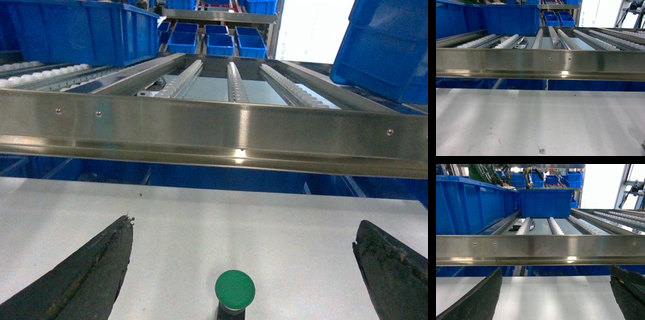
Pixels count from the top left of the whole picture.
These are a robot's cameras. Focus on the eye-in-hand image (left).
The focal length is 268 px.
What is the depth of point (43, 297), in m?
0.06
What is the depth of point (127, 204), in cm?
43.8
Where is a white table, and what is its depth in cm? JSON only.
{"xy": [201, 220], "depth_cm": 41.9}
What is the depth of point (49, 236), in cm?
37.8
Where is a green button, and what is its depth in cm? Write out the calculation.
Pixel: (234, 289)
Opposite edges: (220, 275), (249, 304)
Size in the image = sqrt((249 - 220)^2 + (304 - 275)^2) = 41 px
True size ≈ 3.6 cm
Distance = focal length * true size / size in the image = 268 * 3.6 / 41 = 23.5 cm
